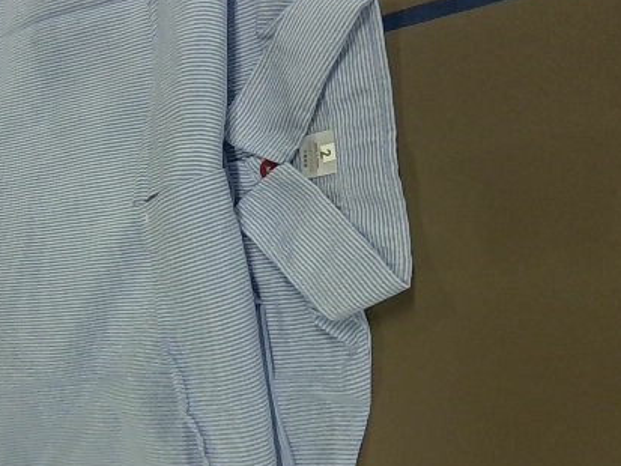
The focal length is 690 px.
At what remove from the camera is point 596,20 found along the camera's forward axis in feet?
1.120

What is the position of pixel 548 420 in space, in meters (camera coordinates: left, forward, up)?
(-0.114, 0.348, -0.091)

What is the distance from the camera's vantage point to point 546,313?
0.349m

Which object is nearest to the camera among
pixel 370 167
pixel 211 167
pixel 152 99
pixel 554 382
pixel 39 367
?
pixel 554 382

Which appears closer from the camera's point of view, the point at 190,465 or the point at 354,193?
the point at 354,193

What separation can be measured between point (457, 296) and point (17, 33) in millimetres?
388

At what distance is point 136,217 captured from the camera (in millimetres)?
461

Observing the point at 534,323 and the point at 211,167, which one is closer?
the point at 534,323

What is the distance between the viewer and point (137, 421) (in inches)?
17.92

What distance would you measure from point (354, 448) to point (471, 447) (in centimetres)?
6.3

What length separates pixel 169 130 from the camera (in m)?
0.436

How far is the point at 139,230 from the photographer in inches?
18.04

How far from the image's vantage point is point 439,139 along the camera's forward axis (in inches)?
14.67

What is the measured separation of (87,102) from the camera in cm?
48.7

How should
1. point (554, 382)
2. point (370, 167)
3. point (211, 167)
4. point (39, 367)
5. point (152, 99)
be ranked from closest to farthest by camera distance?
point (554, 382), point (370, 167), point (211, 167), point (152, 99), point (39, 367)

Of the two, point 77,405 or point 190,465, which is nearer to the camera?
point 190,465

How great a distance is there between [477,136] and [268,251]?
0.135 m

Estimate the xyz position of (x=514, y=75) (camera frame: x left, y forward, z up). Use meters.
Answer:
(-0.102, 0.357, 0.079)

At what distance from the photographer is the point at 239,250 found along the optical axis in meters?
0.417

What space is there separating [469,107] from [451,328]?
115 millimetres

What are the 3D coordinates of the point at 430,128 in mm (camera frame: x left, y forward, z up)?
(-64, 375, 56)

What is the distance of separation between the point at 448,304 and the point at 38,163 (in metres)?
0.321

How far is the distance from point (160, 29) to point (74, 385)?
254 mm
